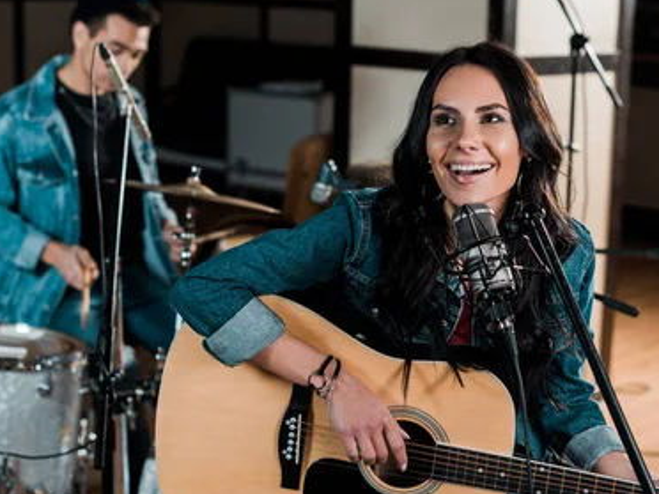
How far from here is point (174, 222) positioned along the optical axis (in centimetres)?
380

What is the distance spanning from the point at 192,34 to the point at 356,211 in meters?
7.49

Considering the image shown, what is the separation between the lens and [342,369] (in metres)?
2.29

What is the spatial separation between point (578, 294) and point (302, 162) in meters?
2.71

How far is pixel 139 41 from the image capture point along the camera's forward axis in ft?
11.6

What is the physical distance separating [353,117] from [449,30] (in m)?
0.54

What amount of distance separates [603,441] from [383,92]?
103 inches

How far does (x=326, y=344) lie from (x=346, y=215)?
0.72 ft

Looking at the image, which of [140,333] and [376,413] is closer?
[376,413]

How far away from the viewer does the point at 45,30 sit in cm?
969

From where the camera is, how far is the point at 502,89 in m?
2.33

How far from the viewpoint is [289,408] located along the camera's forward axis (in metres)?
2.32

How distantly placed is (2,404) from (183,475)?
35.1 inches

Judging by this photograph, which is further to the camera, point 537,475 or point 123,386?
point 123,386

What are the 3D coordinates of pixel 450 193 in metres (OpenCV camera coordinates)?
(0.19, -0.09, 2.33)

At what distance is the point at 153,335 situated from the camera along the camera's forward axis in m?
3.70

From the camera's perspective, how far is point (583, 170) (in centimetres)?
464

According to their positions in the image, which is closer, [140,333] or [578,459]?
[578,459]

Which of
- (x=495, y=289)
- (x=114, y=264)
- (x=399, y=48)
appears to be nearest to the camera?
(x=495, y=289)

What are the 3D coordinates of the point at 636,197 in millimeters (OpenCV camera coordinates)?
(1666, -269, 7847)

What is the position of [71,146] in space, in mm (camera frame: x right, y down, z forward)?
(-644, -252, 3643)

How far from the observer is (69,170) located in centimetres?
363

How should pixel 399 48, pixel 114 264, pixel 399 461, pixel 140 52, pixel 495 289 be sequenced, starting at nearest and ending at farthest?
pixel 495 289
pixel 399 461
pixel 114 264
pixel 140 52
pixel 399 48
